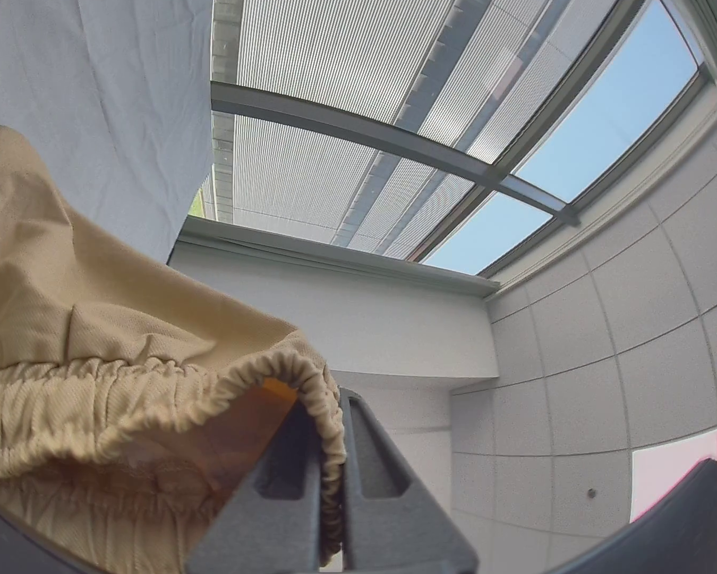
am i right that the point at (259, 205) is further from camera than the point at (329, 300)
no
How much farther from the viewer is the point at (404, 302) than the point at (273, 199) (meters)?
~0.61 metres
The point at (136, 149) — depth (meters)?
~0.52 metres
